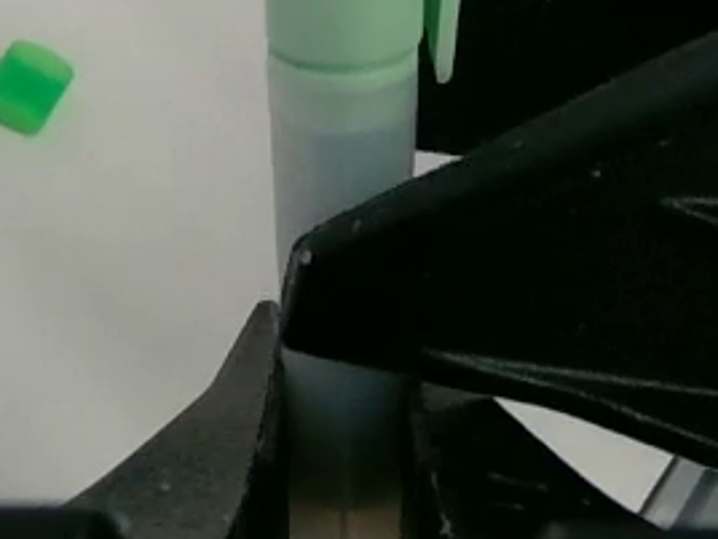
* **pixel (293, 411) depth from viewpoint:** 119 millimeters
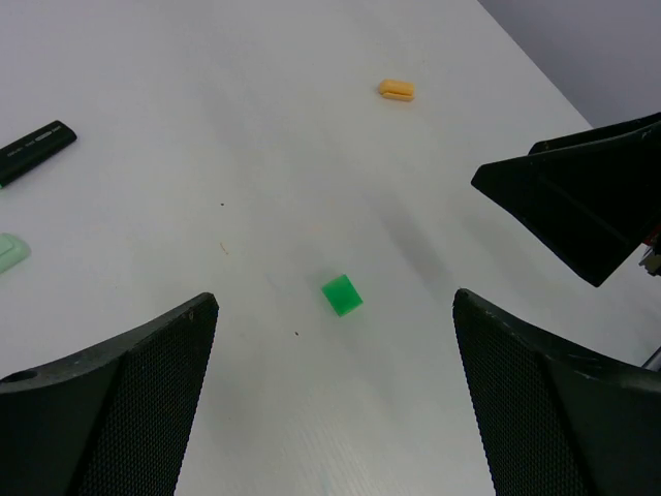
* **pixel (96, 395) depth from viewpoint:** 76 millimeters
